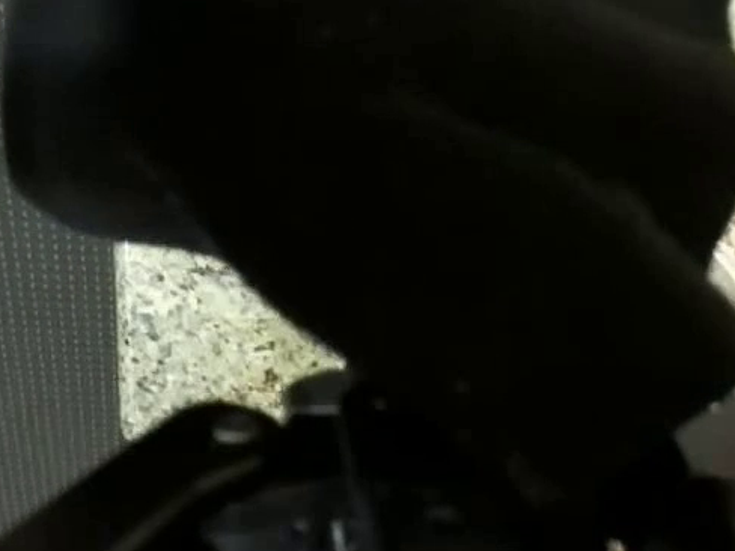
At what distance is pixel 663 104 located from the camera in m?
0.124

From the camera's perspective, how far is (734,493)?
10.6cm

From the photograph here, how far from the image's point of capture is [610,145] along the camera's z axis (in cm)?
12.3

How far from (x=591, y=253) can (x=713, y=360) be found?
0.054 feet

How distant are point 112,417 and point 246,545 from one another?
232.5 centimetres

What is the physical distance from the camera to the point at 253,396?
0.844 metres

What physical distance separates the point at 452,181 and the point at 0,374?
2254mm

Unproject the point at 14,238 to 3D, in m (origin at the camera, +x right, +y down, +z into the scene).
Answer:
(-0.646, -0.068, 1.963)

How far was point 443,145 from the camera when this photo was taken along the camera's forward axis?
0.383 feet

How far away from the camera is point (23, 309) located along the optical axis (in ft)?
6.889

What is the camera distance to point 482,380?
115mm

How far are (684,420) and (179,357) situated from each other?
27.92 inches

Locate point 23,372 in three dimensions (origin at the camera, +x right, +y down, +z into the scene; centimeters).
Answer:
(-71.3, 20.1, 223.1)

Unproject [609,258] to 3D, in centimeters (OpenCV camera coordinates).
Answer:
(2.5, -0.2, 11.6)

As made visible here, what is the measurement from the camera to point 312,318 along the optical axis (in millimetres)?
116

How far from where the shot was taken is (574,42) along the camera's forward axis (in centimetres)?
12.3
